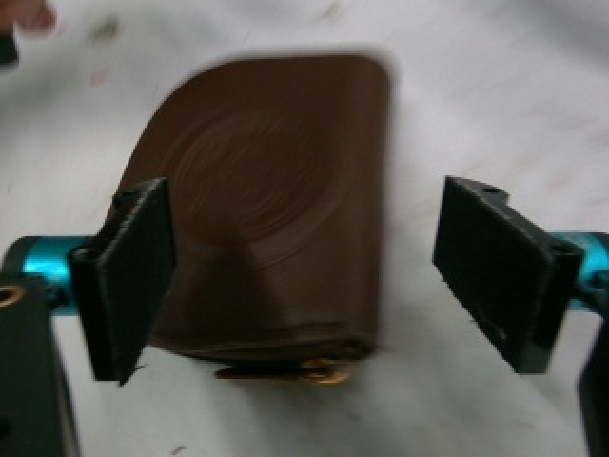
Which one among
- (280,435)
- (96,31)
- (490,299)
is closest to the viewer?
(490,299)

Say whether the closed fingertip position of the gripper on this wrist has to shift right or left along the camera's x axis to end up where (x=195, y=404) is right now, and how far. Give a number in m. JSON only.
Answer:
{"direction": "left", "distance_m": 0.031}

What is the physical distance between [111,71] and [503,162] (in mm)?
211

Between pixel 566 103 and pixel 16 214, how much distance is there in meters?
0.23

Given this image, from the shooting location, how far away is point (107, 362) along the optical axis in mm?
72

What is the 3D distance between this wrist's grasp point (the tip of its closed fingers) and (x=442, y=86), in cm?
8.9

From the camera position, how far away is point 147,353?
0.13 meters

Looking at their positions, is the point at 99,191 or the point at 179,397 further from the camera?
the point at 99,191

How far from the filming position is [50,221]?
0.571 ft

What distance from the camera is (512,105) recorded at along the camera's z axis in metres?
0.14

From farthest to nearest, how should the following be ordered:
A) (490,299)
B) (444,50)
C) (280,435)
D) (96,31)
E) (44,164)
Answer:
(96,31) > (44,164) > (444,50) > (280,435) > (490,299)

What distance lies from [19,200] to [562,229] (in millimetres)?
218

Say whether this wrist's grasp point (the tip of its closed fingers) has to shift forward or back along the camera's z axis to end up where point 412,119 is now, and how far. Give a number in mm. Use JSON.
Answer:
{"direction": "forward", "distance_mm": 39}

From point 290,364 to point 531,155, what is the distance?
0.315 feet

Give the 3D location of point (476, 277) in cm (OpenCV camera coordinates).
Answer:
(3.4, 1.0, 8.5)

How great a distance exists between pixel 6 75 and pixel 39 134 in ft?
0.32

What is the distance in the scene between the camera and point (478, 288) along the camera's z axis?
0.09 metres

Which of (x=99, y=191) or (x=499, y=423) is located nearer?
(x=499, y=423)

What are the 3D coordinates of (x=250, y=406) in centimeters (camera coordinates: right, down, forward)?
(-1.5, 4.8, 11.1)

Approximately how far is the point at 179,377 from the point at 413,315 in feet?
0.23

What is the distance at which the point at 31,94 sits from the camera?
242mm

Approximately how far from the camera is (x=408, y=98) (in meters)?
0.16

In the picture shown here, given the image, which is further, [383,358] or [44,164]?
[44,164]

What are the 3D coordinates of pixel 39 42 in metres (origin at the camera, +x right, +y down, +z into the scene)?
(-0.190, -0.133, 0.280)

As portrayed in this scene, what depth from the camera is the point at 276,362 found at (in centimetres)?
11.2

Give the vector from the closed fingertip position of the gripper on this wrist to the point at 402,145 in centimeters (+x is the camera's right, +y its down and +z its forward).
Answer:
(3.4, -3.5, 3.4)

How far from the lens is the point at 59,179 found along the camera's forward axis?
0.19 m
